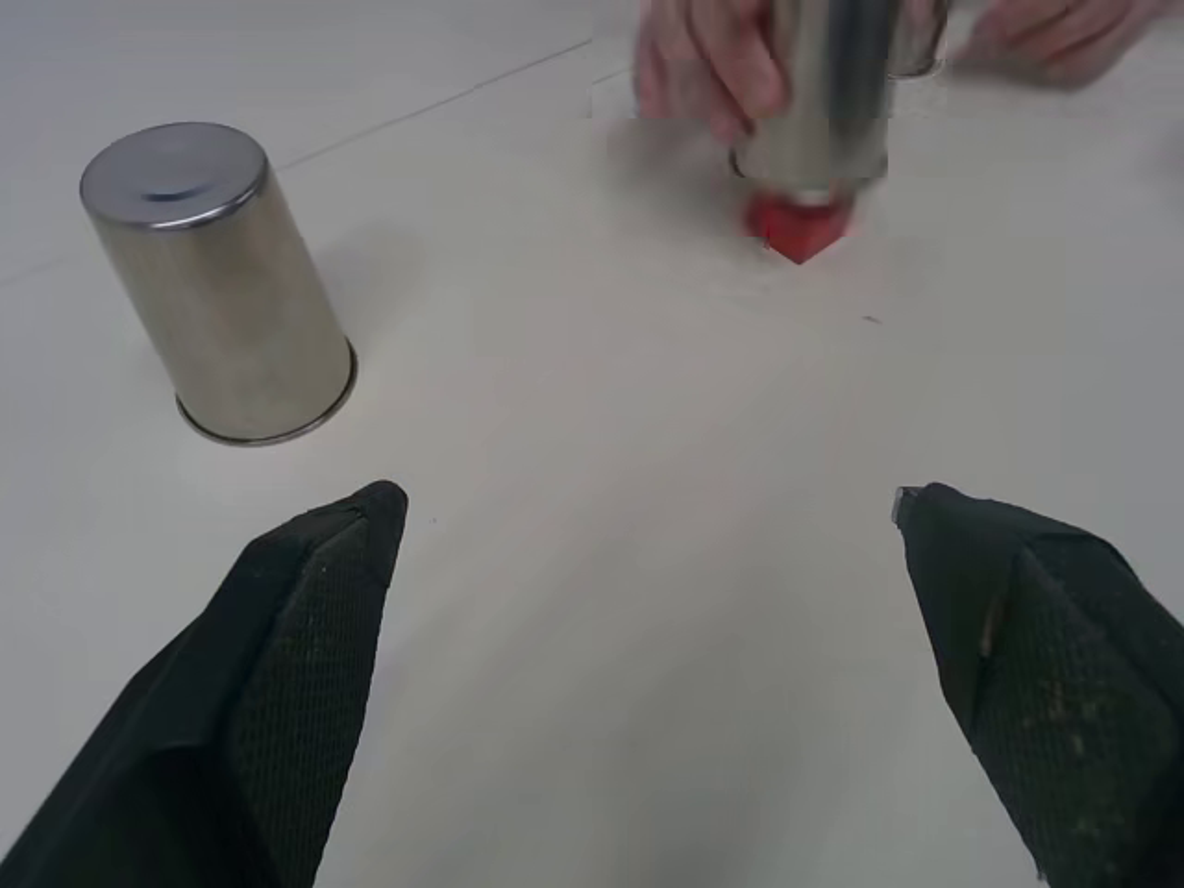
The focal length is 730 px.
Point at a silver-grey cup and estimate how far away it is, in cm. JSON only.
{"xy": [182, 198], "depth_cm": 19.0}
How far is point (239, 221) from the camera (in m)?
0.19
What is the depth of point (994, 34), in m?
0.38
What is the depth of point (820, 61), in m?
0.24
